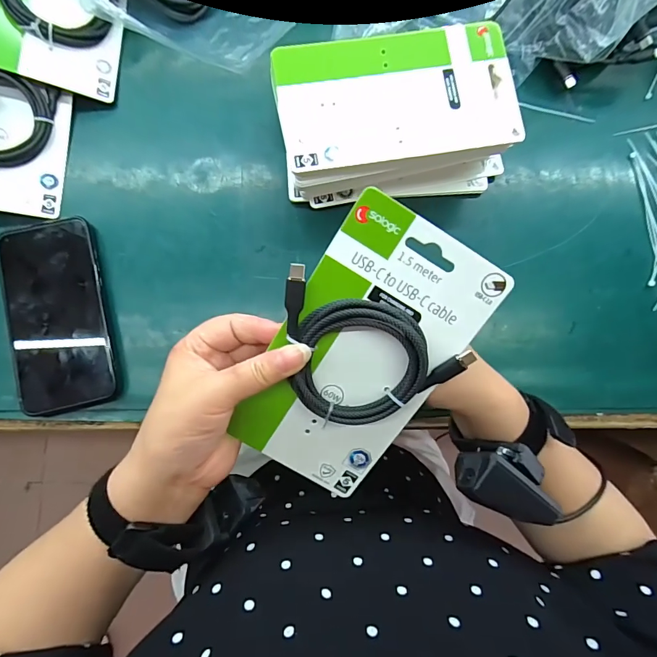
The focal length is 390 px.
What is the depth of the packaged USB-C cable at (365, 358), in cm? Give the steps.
Edge pixels: (444, 231), (291, 470)
Physical size ~ 17.0 cm
Apparent size = sqrt((444 - 291)**2 + (470 - 231)**2) = 284 px
Depth = focal length * physical size / apparent size = 390 * 17.0 / 284 = 23.3 cm
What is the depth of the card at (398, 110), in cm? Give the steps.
Edge pixels: (278, 116), (515, 88)
Physical size ~ 18.3 cm
Apparent size = sqrt((515 - 278)**2 + (116 - 88)**2) = 239 px
Depth = focal length * physical size / apparent size = 390 * 18.3 / 239 = 29.9 cm
